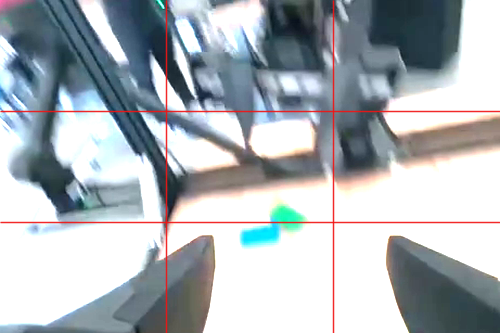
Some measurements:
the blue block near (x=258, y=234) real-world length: 2.6 in.
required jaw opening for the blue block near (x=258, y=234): 1.8 in.
